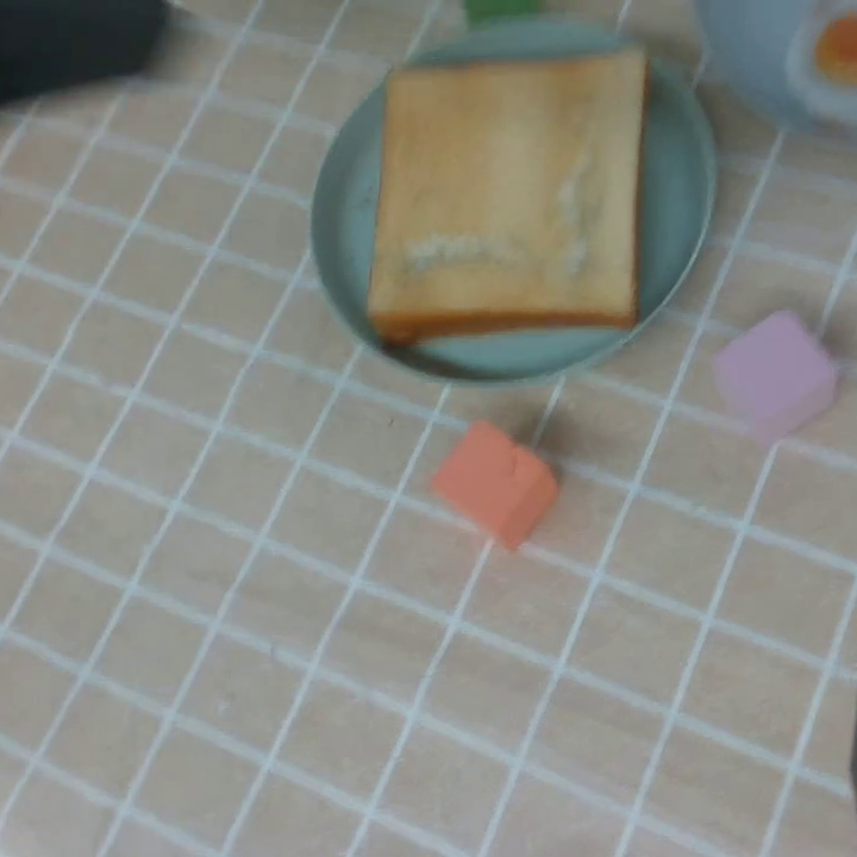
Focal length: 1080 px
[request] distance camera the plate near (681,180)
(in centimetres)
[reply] 50
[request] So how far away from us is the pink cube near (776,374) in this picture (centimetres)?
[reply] 43
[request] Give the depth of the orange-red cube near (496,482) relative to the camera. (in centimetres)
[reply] 44
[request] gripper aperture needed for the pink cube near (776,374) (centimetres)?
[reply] 5
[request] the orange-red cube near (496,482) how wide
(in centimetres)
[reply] 5
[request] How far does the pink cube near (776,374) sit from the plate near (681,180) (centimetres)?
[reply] 12
